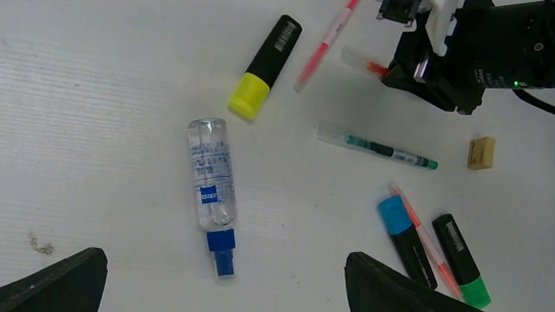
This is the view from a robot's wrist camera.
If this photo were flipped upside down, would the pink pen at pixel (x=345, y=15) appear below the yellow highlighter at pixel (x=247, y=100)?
yes
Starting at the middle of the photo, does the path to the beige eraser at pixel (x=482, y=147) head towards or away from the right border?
towards
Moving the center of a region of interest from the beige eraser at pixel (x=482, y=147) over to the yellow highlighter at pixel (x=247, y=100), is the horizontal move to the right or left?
left
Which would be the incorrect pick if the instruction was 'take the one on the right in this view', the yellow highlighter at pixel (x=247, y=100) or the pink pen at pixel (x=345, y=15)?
the yellow highlighter
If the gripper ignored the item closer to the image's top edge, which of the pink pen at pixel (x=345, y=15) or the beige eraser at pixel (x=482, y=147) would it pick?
the beige eraser
